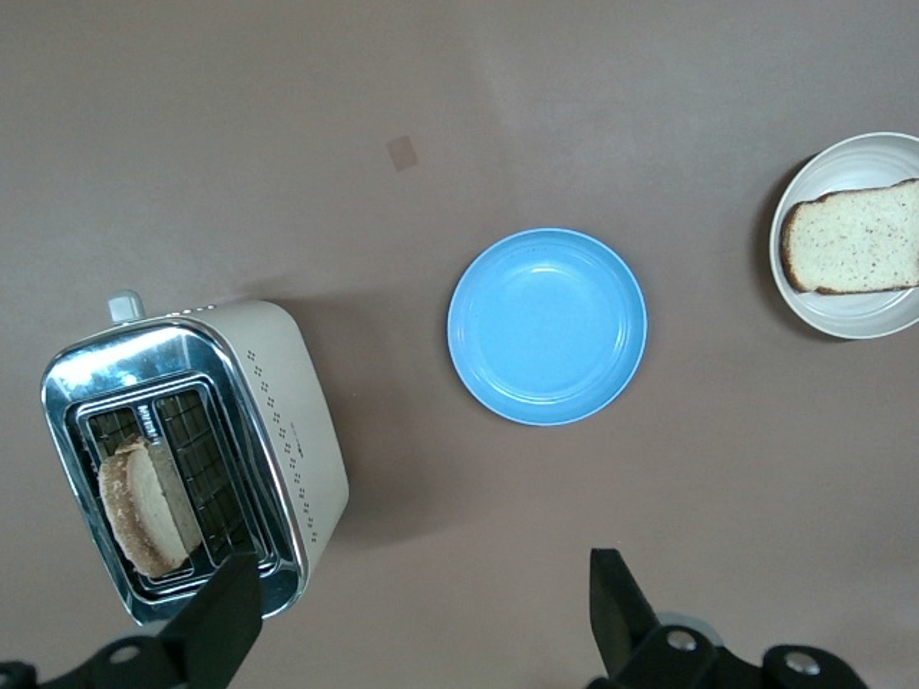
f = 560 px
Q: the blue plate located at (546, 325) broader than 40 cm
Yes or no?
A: no
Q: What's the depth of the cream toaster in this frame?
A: 45.2 cm
